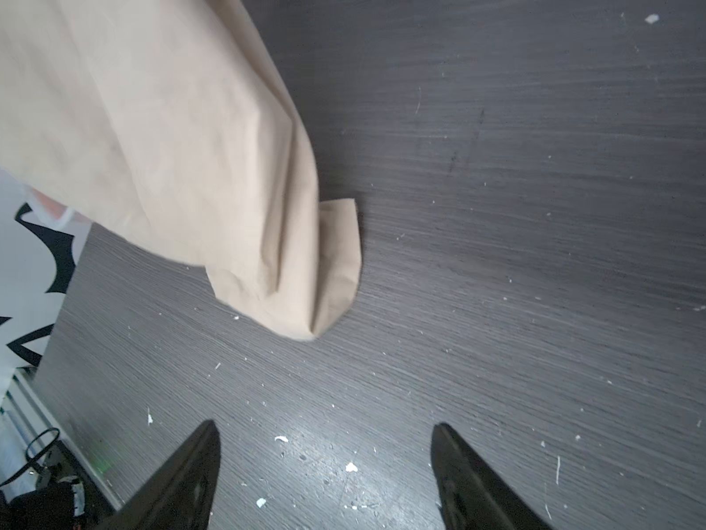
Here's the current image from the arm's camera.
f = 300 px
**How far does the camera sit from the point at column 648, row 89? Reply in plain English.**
The estimated depth of the point at column 648, row 89 from the camera is 24.8 centimeters.

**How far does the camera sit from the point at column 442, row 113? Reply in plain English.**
The estimated depth of the point at column 442, row 113 from the camera is 30.3 centimeters.

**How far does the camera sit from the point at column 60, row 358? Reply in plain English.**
The estimated depth of the point at column 60, row 358 from the camera is 45.9 centimeters.

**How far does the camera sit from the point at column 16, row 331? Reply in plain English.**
The estimated depth of the point at column 16, row 331 from the camera is 49.2 centimeters.

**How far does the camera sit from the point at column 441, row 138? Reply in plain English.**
The estimated depth of the point at column 441, row 138 from the camera is 29.8 centimeters.

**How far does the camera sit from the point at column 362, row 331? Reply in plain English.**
The estimated depth of the point at column 362, row 331 from the camera is 28.4 centimeters.

